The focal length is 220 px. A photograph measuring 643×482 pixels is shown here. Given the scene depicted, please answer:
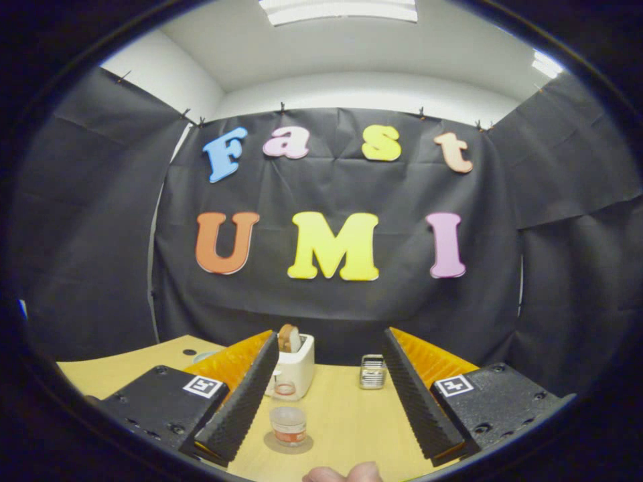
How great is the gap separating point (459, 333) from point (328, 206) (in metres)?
0.80

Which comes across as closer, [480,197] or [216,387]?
[216,387]

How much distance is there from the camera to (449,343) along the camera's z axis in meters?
0.66

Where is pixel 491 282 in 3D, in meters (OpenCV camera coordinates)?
(0.687, 0.187, 0.676)

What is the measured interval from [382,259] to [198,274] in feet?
2.70

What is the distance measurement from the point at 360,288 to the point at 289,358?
41.1 centimetres

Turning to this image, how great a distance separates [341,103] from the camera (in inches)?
45.97

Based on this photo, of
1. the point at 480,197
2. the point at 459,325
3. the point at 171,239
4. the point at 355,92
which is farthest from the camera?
the point at 355,92

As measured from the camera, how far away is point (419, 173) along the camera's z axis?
866 mm

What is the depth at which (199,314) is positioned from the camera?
0.85 metres

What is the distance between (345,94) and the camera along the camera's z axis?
1.23 metres

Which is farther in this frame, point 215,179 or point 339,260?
point 215,179

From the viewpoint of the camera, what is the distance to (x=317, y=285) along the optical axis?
80.2cm

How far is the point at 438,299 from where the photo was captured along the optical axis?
2.331ft

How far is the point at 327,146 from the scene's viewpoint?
983 mm

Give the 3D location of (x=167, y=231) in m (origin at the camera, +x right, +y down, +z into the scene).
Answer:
(-0.842, -0.066, 0.991)

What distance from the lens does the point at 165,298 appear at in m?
0.92

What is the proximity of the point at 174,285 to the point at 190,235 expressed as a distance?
30.5 cm

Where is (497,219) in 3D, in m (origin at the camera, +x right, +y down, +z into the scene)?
(0.771, -0.118, 0.737)

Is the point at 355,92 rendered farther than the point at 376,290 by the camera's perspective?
Yes

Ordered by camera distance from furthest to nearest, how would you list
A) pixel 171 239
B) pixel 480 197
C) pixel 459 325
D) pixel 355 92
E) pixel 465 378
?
pixel 355 92 → pixel 171 239 → pixel 480 197 → pixel 459 325 → pixel 465 378

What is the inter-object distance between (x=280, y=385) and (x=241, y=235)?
0.71 metres

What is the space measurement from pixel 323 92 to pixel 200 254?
1528 mm
